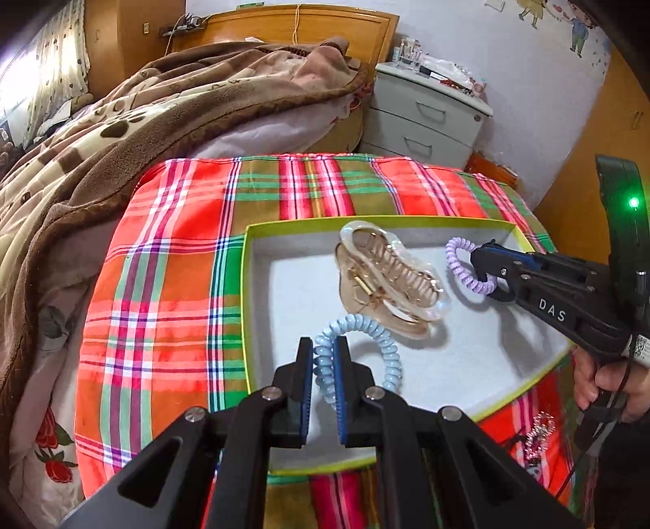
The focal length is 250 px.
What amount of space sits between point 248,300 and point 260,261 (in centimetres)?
4.5

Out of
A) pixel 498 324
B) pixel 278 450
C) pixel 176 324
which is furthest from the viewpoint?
pixel 498 324

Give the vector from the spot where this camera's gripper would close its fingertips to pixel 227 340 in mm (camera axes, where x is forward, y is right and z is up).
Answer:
(17, -60, -4)

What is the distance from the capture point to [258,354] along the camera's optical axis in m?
0.140

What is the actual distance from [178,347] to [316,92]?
1.831 ft

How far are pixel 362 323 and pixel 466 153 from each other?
849 millimetres

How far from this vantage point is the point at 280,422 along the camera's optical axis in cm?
6.8

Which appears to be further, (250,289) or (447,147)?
(447,147)

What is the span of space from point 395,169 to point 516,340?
0.750 ft

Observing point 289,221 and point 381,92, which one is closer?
point 289,221

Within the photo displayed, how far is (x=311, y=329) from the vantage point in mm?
159

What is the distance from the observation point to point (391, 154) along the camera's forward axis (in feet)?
2.607

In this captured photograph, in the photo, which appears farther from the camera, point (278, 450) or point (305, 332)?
point (305, 332)

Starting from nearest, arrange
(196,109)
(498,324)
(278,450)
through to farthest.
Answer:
(278,450) < (498,324) < (196,109)

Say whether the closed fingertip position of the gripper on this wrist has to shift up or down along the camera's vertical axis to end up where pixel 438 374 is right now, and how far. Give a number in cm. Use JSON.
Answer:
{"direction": "down", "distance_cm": 3.0}

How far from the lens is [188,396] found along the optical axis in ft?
0.408

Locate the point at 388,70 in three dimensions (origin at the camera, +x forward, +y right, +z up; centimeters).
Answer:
(55.4, 20.7, 64.9)

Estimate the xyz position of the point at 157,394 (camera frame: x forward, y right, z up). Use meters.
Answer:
(0.120, -0.103, -0.072)

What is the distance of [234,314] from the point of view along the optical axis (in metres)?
0.158

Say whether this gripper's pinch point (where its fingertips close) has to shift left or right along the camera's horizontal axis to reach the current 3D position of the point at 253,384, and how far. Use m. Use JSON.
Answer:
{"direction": "left", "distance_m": 0.034}

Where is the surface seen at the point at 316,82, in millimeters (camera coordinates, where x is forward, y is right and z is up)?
(510, -13, 519)

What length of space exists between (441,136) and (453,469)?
0.898 metres

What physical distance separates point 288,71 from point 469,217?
0.838 metres

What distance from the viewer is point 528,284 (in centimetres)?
10.8

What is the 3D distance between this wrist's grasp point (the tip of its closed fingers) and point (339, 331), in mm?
12

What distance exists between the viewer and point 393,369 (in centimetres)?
13.6

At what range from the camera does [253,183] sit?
0.227 meters
